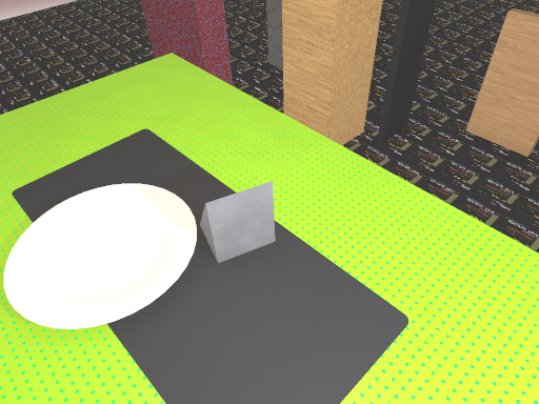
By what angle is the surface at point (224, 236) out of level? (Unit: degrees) 90
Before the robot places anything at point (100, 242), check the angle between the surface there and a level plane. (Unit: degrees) 0
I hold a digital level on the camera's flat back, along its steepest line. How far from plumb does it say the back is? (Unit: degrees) 44
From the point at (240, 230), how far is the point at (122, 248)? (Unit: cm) 17
